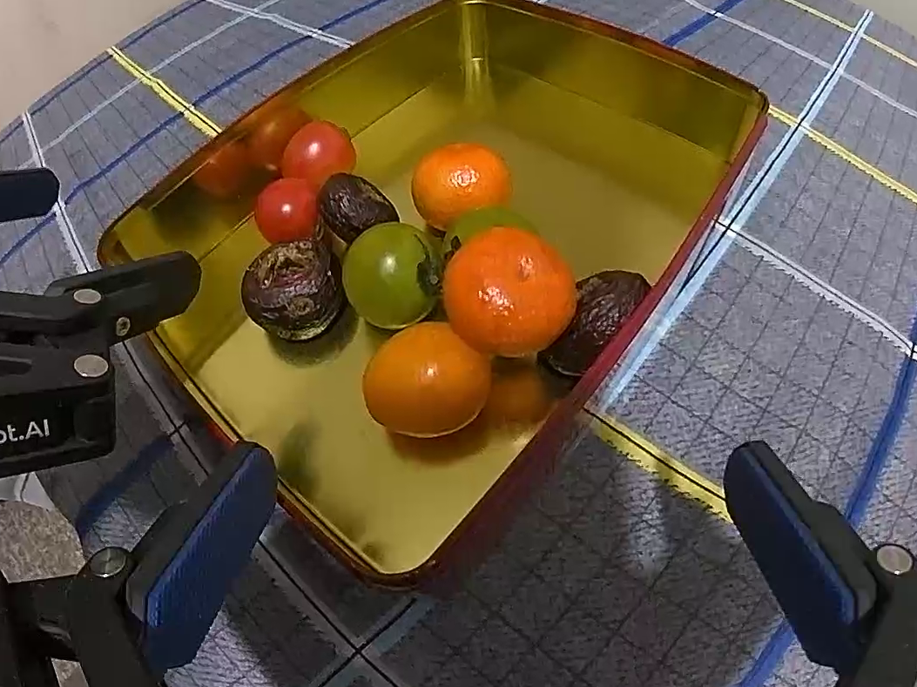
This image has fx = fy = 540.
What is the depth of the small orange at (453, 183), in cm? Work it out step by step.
Physical size ≈ 3.8 cm
Opposite edges: (413, 200), (503, 162)
Size in pixels = √((503 - 413)² + (200 - 162)²) = 98 px
Distance from the camera = focal length · physical size / size in pixels = 540 · 3.8 / 98 = 20.9 cm
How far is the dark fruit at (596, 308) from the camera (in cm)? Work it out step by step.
Physical size ≈ 3.9 cm
Opposite edges: (550, 367), (626, 272)
Size in pixels = √((626 - 550)² + (367 - 272)²) = 122 px
Distance from the camera = focal length · physical size / size in pixels = 540 · 3.9 / 122 = 17.3 cm
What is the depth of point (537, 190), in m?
0.24
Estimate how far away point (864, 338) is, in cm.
18.6
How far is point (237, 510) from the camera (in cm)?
8.3
